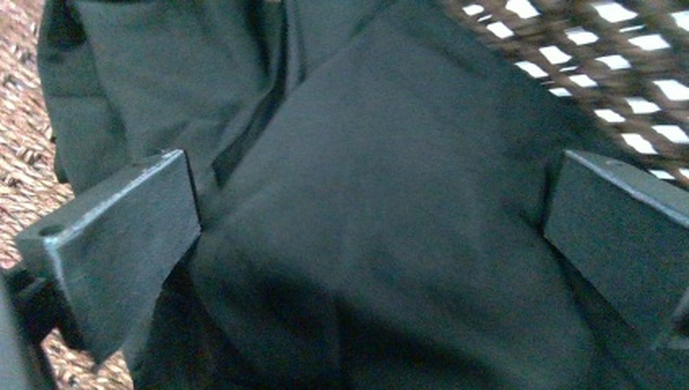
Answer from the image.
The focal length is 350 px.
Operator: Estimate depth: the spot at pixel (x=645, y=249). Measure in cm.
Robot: 6.5 cm
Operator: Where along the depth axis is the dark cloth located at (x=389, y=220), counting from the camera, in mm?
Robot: 103 mm
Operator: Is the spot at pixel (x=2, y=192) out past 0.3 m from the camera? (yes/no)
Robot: no
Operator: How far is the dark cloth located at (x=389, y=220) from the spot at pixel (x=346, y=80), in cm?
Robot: 5.8 cm
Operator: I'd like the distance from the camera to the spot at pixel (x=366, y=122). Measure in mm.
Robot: 128 mm
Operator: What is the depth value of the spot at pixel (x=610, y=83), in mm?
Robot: 98 mm
